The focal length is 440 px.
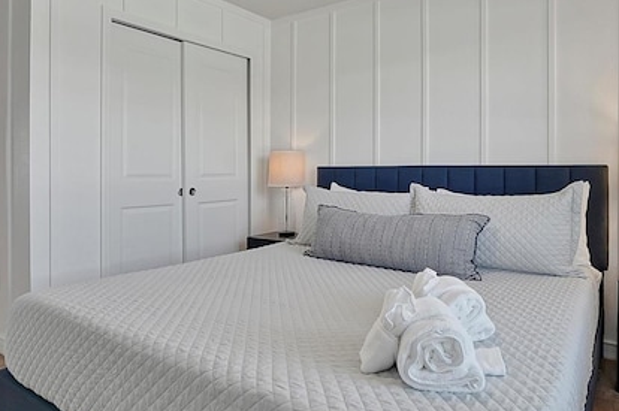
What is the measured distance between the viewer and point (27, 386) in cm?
179

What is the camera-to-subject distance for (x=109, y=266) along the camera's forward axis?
311 centimetres

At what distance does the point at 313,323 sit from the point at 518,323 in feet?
2.17

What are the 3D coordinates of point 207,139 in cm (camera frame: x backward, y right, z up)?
(-367, -82, 55)

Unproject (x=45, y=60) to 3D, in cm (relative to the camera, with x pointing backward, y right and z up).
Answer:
(-270, -152, 86)

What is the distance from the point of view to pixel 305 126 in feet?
12.5

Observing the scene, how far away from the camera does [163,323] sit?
58.9 inches

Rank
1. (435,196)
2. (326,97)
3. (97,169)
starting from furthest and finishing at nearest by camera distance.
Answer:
(326,97) → (97,169) → (435,196)

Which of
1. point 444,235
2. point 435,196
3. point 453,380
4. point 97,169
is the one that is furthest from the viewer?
point 97,169

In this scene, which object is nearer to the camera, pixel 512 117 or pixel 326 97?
pixel 512 117

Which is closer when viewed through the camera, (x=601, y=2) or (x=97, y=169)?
(x=601, y=2)

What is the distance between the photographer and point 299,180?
3.65 metres

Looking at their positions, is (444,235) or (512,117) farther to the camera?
(512,117)

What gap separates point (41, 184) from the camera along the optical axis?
2.73m

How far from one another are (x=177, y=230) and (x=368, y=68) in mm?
1924

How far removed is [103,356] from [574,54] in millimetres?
2739

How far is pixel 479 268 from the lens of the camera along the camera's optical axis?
220 centimetres

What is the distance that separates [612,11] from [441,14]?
105 cm

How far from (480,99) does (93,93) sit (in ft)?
8.20

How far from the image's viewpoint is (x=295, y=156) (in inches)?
143

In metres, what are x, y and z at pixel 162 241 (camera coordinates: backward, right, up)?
(-3.41, -1.06, -0.25)

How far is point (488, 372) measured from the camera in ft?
3.41

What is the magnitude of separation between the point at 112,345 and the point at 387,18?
2.79 m
